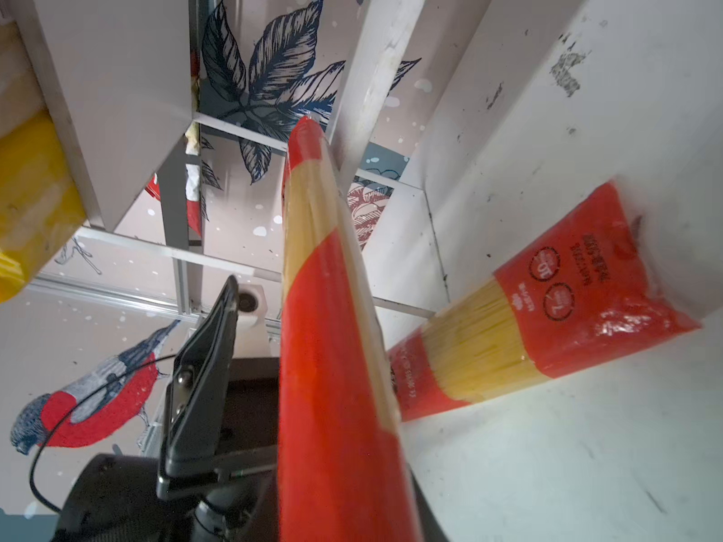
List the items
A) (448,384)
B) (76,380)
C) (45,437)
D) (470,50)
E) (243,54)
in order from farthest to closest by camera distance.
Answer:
1. (76,380)
2. (45,437)
3. (243,54)
4. (470,50)
5. (448,384)

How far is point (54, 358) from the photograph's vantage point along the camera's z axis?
716mm

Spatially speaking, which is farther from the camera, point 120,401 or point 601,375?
point 120,401

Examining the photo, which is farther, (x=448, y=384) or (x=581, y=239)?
(x=448, y=384)

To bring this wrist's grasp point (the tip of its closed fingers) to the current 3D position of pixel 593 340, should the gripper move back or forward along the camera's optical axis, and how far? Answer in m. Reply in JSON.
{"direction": "forward", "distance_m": 0.074}

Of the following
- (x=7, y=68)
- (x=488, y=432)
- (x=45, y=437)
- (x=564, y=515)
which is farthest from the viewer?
(x=45, y=437)

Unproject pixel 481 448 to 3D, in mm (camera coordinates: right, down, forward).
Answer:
(95, 134, 254)

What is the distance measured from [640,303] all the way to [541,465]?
11.7 centimetres

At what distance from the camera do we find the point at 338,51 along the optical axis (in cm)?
46.6

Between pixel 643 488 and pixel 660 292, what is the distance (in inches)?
3.48

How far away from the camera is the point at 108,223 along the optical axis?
0.231 meters

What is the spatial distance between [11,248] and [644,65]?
15.29 inches

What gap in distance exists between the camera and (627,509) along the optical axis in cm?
16.0

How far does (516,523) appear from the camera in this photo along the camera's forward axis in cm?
21.1

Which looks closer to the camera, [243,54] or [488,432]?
[488,432]

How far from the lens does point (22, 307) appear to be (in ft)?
2.450

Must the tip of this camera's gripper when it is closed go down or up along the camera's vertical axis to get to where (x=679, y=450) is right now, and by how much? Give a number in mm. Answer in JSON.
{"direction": "down", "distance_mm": 26}

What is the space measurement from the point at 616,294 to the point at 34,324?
114.0 cm

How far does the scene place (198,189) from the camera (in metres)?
0.449

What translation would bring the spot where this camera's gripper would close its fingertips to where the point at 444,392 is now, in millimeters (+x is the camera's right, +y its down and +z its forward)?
(80, 52, 183)

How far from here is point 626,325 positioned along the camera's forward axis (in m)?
0.155

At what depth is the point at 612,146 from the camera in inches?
8.13

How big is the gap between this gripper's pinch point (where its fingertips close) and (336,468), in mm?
47

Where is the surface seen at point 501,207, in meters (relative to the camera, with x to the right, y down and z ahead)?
(0.130, -0.056, 0.293)

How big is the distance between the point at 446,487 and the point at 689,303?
22.3 cm

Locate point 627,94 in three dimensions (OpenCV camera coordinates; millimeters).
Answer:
(169, -106, 204)

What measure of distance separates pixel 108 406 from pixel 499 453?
2.887ft
